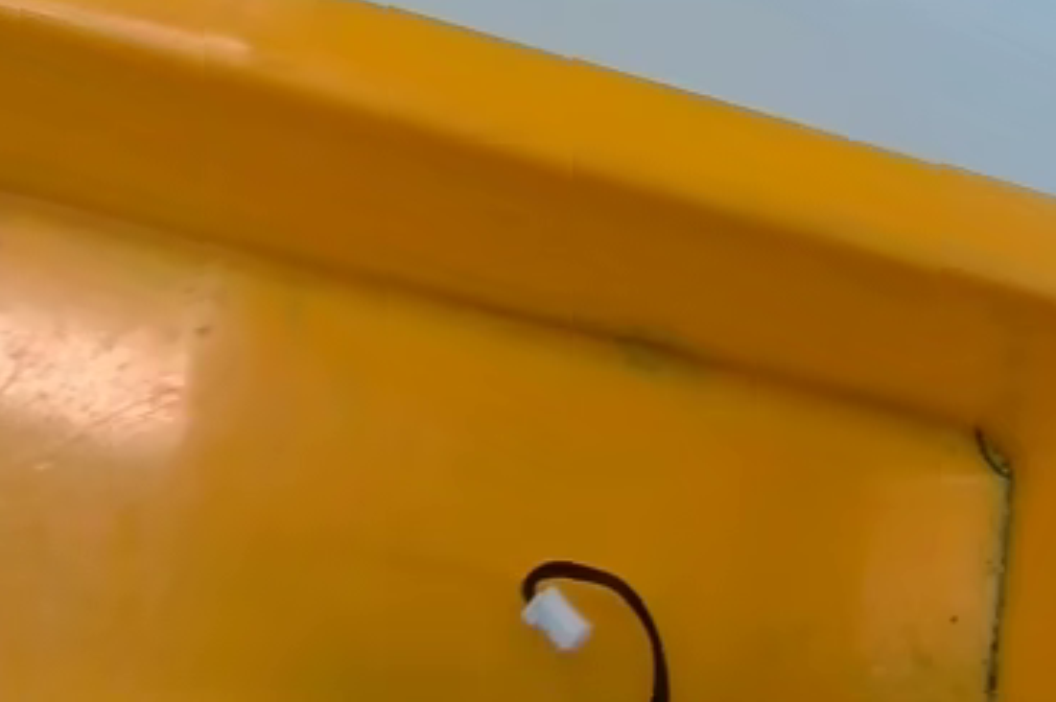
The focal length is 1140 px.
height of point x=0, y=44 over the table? 57 mm
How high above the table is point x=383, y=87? 68 mm
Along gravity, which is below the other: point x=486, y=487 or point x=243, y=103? point x=486, y=487
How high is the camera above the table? 199 mm
